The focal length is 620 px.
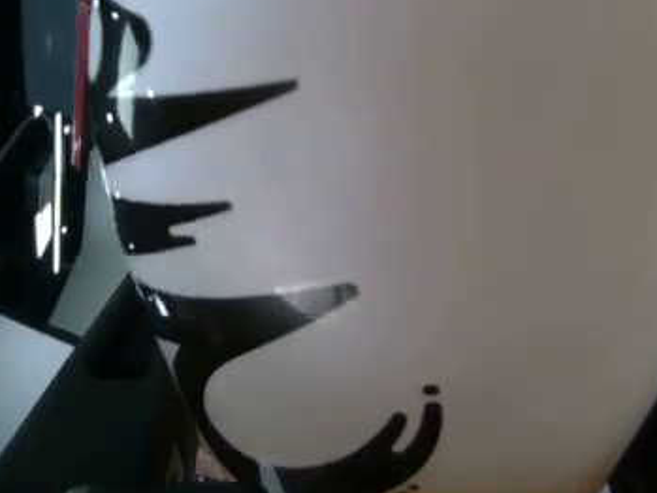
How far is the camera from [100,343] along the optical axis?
8.7cm

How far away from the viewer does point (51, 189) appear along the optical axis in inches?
145.68

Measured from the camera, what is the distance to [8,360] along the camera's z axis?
0.603m

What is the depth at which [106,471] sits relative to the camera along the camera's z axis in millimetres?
69

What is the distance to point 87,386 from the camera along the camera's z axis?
0.079 metres

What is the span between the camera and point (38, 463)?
0.069 meters

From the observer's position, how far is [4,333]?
585 mm

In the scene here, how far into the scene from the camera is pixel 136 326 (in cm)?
9.1

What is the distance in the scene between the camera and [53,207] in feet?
12.276
